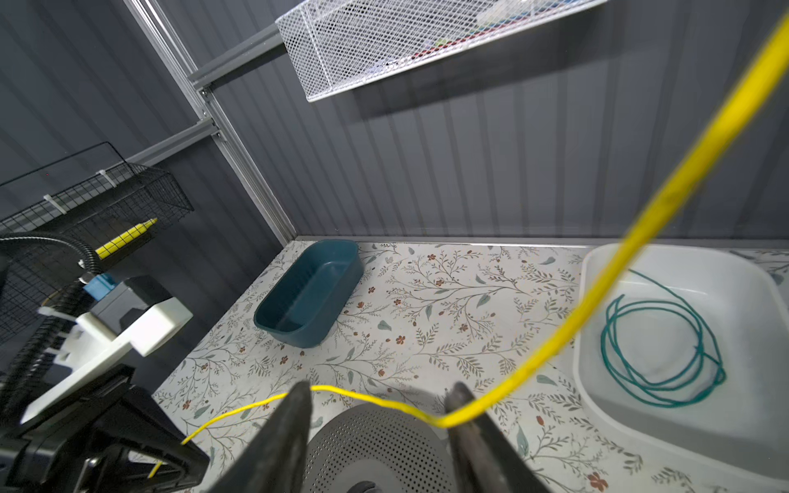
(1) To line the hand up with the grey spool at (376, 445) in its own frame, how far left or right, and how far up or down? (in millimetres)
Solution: The gripper should go 2 millimetres to the left and 240 millimetres down.
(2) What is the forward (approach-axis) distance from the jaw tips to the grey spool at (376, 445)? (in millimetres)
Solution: Around 116 millimetres to go.
